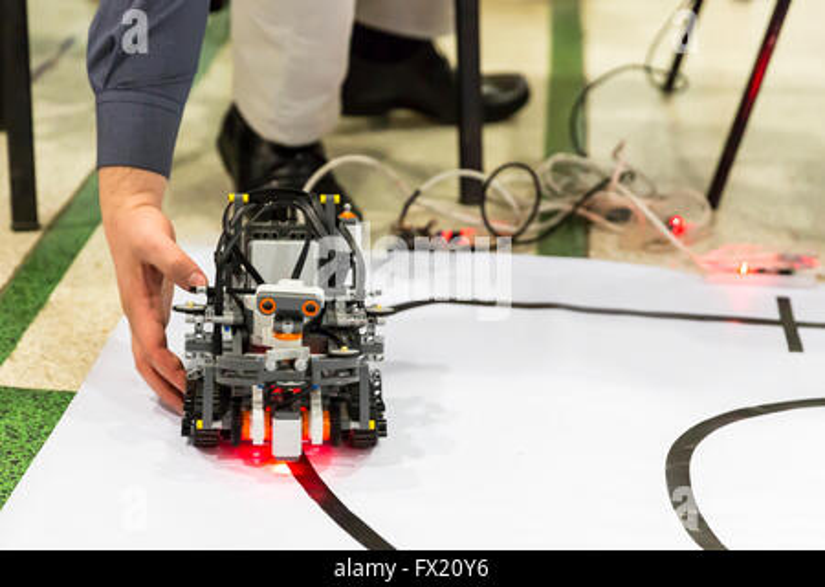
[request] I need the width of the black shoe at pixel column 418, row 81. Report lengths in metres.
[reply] 0.09
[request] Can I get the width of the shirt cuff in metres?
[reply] 0.07
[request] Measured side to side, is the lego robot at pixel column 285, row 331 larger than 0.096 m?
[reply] Yes.
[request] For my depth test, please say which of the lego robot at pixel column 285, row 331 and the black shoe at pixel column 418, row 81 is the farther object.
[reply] black shoe
